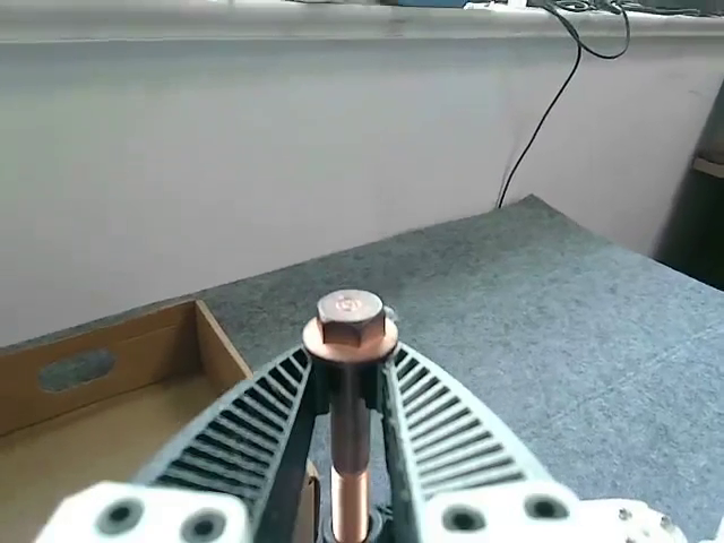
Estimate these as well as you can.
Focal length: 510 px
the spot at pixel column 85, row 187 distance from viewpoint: 40 cm
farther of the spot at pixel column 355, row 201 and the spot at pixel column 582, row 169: The spot at pixel column 582, row 169
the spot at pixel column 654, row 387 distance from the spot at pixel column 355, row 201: 34 cm
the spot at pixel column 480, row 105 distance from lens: 61 cm
